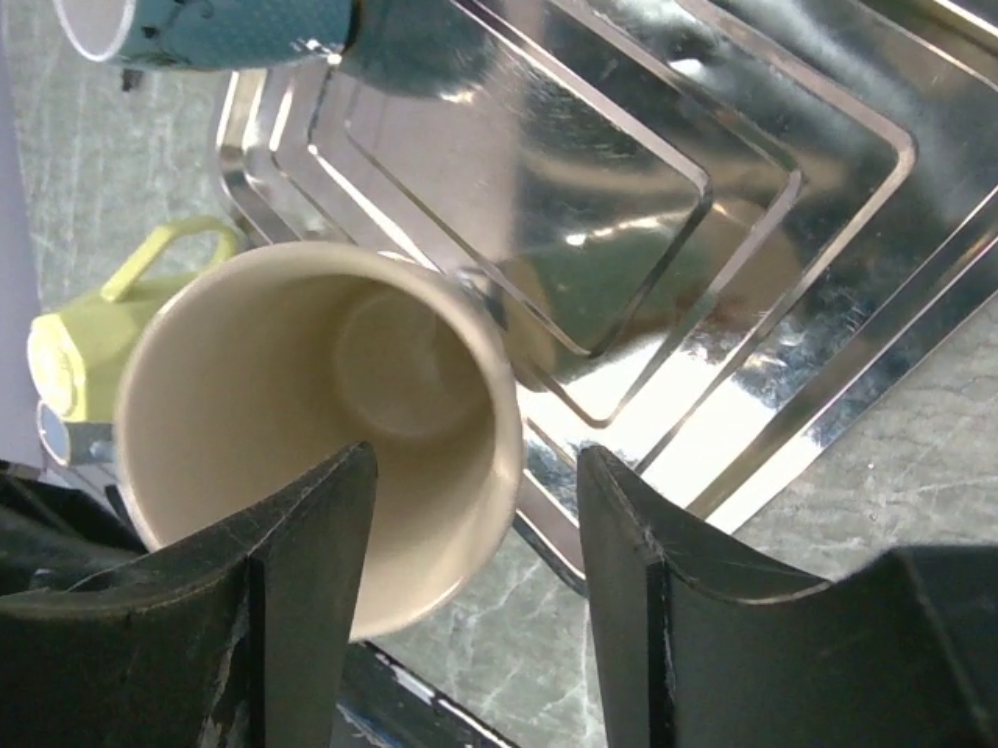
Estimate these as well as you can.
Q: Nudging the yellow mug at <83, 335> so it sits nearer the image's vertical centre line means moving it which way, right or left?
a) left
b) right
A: b
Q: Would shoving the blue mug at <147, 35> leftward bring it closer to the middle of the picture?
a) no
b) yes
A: a
